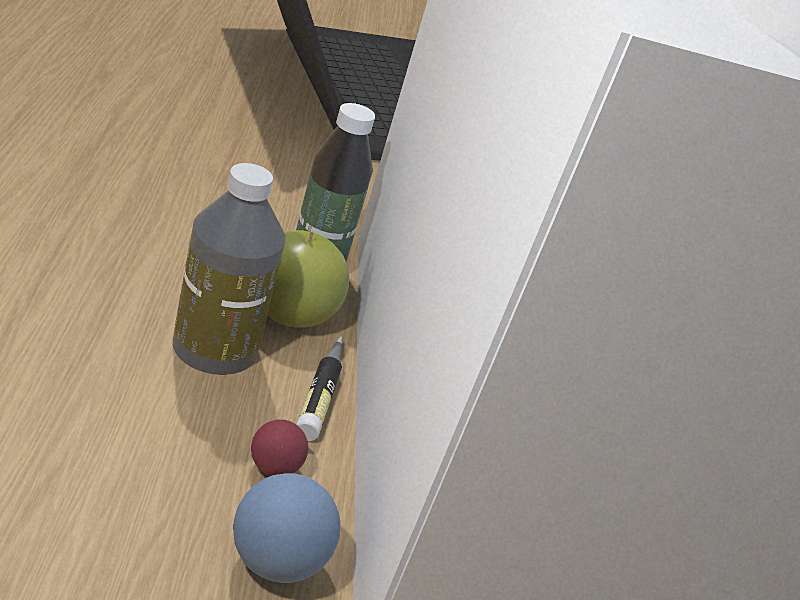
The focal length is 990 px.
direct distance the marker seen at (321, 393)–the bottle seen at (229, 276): 0.12 m
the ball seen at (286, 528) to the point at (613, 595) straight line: 0.19 m
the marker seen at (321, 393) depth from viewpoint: 0.75 m
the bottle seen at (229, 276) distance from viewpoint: 0.71 m
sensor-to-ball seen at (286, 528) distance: 0.59 m
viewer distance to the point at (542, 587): 0.54 m
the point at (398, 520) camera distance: 0.55 m
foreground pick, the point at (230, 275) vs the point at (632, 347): The point at (632, 347)
